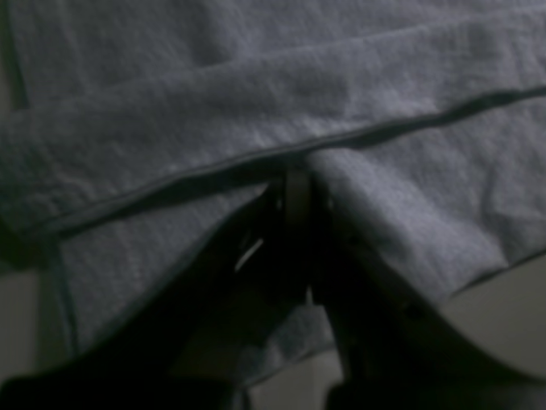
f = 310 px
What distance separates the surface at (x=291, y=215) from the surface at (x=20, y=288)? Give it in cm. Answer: 9.3
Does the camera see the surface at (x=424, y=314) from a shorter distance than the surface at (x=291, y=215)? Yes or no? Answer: Yes.
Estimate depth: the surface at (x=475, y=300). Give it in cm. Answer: 12.9
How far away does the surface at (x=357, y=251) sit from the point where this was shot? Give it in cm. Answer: 7.5
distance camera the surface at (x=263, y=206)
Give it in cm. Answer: 9.1
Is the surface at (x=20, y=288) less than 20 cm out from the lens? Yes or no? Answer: Yes.
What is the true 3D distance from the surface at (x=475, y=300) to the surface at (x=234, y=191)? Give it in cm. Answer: 11.4
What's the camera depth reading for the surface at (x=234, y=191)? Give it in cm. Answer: 11.8
